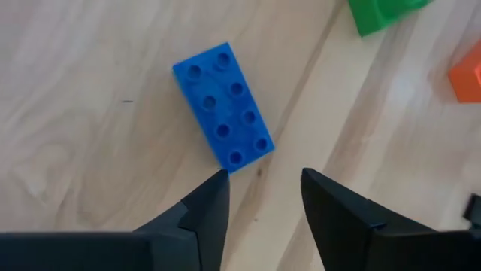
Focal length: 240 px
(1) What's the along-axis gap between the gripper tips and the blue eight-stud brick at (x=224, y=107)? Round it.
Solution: 0.03 m.
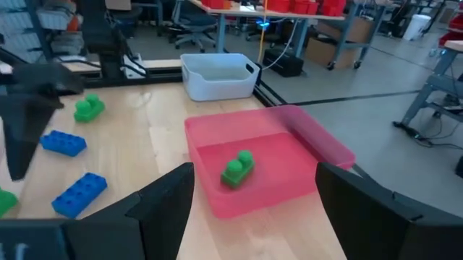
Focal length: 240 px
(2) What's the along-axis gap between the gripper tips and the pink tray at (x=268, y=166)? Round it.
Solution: 0.28 m.
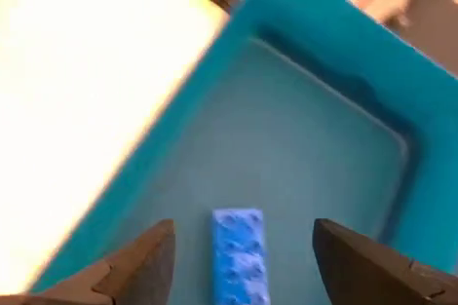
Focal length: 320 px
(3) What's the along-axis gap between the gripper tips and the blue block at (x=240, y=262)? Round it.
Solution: 0.06 m.
